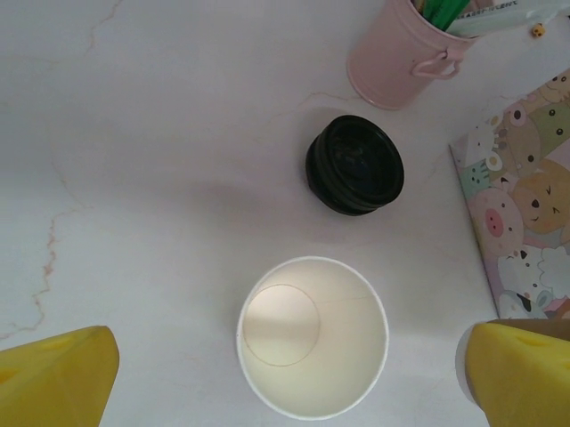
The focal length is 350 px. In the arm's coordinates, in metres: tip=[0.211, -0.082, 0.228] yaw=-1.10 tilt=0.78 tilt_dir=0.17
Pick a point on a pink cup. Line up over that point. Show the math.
Pink cup: at (403, 53)
Where the gripper would land: (239, 329)
Error right in the picture ≈ 0.147 m
Error up in the picture ≈ 0.237 m
Picture right, in the arm's axes = (cos(yaw), sin(yaw)) = (cos(-1.10), sin(-1.10)) = (0.454, -0.891)
Picture up, in the arm's axes = (-sin(yaw), cos(yaw)) = (0.891, 0.454)
Move = error right × picture right + error up × picture up = 0.147 × (0.454, -0.891) + 0.237 × (0.891, 0.454) = (0.278, -0.023) m
New position = tip + move = (0.211, -0.082) + (0.278, -0.023) = (0.489, -0.105) m
Distance to move = √(0.278² + (-0.023)²) = 0.279 m
Lined up before moving (within 0.02 m)? 0.279 ≥ 0.02, so no
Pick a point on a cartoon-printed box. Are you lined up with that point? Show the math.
Cartoon-printed box: at (513, 160)
Where the gripper would land: (239, 329)
Error right in the picture ≈ 0.250 m
Error up in the picture ≈ 0.141 m
Picture right, in the arm's axes = (cos(yaw), sin(yaw)) = (cos(-1.10), sin(-1.10)) = (0.454, -0.891)
Picture up, in the arm's axes = (-sin(yaw), cos(yaw)) = (0.891, 0.454)
Move = error right × picture right + error up × picture up = 0.250 × (0.454, -0.891) + 0.141 × (0.891, 0.454) = (0.239, -0.159) m
New position = tip + move = (0.211, -0.082) + (0.239, -0.159) = (0.450, -0.241) m
Distance to move = √(0.239² + (-0.159)²) = 0.287 m
Lined up (within 0.02 m)? 0.287 ≥ 0.02, so no
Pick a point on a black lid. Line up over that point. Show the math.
Black lid: at (354, 168)
Where the gripper would land: (239, 329)
Error right in the picture ≈ 0.115 m
Error up in the picture ≈ 0.139 m
Picture right, in the arm's axes = (cos(yaw), sin(yaw)) = (cos(-1.10), sin(-1.10)) = (0.454, -0.891)
Picture up, in the arm's axes = (-sin(yaw), cos(yaw)) = (0.891, 0.454)
Move = error right × picture right + error up × picture up = 0.115 × (0.454, -0.891) + 0.139 × (0.891, 0.454) = (0.176, -0.039) m
New position = tip + move = (0.211, -0.082) + (0.176, -0.039) = (0.387, -0.121) m
Distance to move = √(0.176² + (-0.039)²) = 0.180 m
Lined up before moving (within 0.02 m)? 0.180 ≥ 0.02, so no
